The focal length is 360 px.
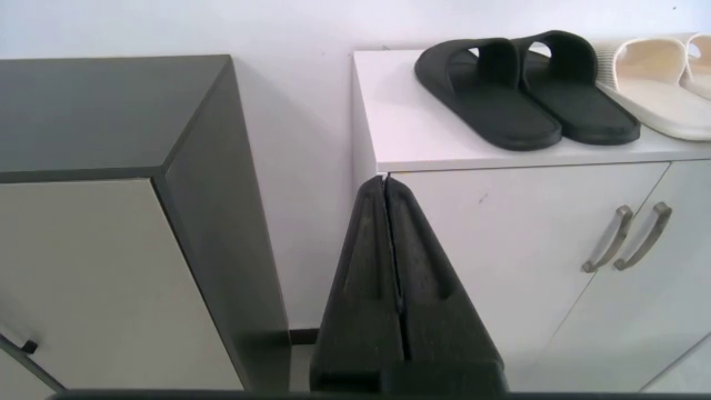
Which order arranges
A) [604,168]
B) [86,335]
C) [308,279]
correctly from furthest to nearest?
1. [308,279]
2. [86,335]
3. [604,168]

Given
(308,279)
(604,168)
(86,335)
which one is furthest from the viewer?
(308,279)

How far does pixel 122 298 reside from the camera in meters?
0.367

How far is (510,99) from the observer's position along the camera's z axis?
33.8cm

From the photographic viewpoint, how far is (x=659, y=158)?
0.304 meters

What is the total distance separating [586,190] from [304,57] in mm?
353

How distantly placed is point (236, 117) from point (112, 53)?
0.540ft

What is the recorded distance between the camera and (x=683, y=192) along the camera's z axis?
0.322 m

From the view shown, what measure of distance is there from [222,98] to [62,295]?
0.263 m

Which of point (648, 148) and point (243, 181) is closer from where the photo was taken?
point (648, 148)

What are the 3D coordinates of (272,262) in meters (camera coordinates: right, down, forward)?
(-0.161, 0.113, 0.710)

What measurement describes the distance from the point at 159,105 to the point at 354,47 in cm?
24.2

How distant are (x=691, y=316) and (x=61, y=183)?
2.324 feet

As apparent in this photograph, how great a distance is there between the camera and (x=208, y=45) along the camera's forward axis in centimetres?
44.7

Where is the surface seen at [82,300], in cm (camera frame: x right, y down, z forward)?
(-27.8, 9.8, 36.6)

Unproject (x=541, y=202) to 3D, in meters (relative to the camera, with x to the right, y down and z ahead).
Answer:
(0.164, -0.002, 0.318)

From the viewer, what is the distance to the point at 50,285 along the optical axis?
348 millimetres

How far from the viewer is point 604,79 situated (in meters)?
0.396

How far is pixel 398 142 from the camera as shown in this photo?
310mm

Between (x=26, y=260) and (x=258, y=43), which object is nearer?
(x=26, y=260)

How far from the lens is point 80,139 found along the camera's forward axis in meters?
0.310

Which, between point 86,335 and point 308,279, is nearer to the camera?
point 86,335

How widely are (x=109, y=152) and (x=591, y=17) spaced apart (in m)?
0.562
